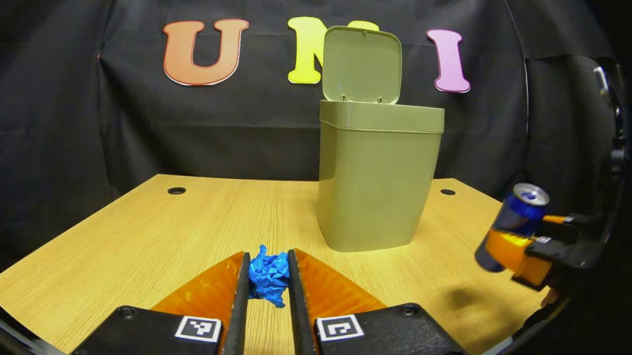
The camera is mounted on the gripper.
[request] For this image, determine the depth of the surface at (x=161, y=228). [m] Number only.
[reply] 0.383
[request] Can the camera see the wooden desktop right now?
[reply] yes
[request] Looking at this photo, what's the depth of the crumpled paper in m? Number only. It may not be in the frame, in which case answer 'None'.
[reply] 0.126
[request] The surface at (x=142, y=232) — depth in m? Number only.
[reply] 0.354
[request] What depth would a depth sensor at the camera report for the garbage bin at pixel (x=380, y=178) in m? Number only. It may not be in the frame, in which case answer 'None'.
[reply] 0.352
